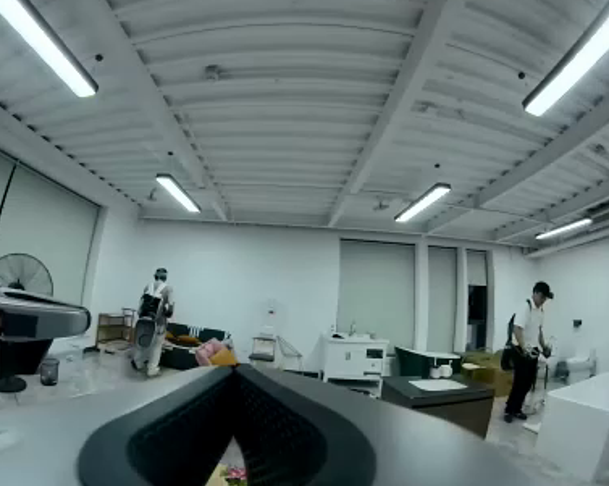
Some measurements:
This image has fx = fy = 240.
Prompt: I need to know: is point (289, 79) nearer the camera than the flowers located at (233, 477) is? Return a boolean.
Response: false

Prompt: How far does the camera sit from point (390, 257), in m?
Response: approximately 4.967 m

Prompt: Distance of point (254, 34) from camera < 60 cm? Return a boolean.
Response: false

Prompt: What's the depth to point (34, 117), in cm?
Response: approximately 143.5 cm

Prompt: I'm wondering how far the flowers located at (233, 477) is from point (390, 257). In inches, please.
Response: approximately 185.7 in

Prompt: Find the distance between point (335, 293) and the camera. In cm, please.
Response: approximately 452.9 cm

